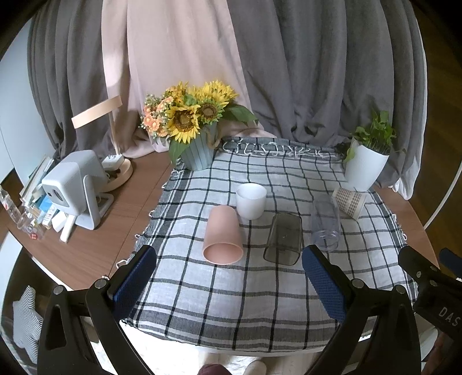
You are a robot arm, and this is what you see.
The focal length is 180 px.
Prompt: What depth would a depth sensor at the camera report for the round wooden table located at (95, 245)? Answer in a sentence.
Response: The distance from the camera to the round wooden table located at (95, 245) is 14.1 inches.

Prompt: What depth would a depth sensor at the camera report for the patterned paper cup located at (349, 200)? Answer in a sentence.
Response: The distance from the camera to the patterned paper cup located at (349, 200) is 15.0 inches.

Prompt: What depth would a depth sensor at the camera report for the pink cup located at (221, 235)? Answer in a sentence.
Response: The distance from the camera to the pink cup located at (221, 235) is 12.0 inches.

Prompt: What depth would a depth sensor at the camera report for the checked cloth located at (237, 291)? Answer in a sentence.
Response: The distance from the camera to the checked cloth located at (237, 291) is 11.4 inches.

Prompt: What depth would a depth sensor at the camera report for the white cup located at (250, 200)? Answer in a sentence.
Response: The distance from the camera to the white cup located at (250, 200) is 14.5 inches.

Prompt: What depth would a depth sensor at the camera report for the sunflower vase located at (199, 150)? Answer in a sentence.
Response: The distance from the camera to the sunflower vase located at (199, 150) is 20.3 inches.

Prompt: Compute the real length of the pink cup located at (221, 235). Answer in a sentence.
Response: Along its longest axis, the pink cup located at (221, 235) measures 4.8 inches.

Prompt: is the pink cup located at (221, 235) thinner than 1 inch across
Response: no

